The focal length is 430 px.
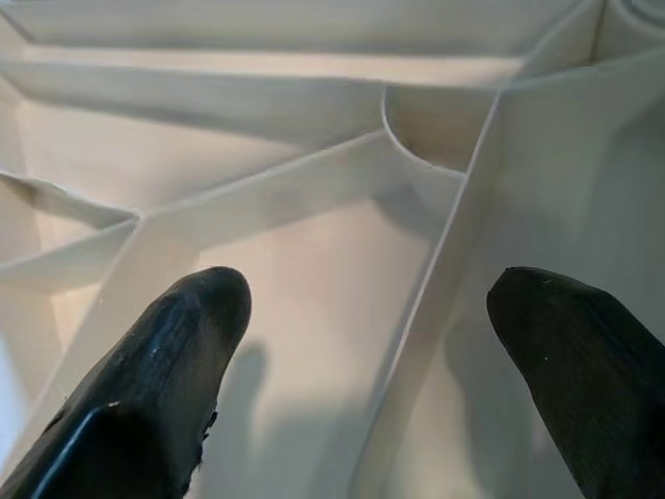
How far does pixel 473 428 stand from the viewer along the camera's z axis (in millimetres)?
110

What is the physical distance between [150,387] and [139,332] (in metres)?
0.012

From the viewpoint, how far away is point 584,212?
123 millimetres

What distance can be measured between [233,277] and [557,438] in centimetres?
7.2

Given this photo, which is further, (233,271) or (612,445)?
(233,271)

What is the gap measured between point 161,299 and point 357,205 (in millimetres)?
93

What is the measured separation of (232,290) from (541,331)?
0.206ft

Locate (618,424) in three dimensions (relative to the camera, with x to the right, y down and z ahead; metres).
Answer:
(0.041, 0.025, 0.061)

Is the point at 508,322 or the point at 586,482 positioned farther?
the point at 508,322

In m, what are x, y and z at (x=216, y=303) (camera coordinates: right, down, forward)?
(-0.023, 0.010, 0.083)

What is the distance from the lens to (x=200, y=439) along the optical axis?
0.078m

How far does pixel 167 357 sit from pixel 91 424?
0.52 inches

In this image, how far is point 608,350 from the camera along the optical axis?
0.064 metres

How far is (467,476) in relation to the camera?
10.7 cm

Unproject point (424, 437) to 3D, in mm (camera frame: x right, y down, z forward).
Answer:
(24, 50, 115)

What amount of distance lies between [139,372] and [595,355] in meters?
0.069

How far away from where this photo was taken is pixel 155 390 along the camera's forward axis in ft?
0.200

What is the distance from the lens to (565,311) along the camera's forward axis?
0.074 metres

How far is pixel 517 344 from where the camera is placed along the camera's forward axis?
90 millimetres

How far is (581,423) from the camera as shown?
0.228 ft
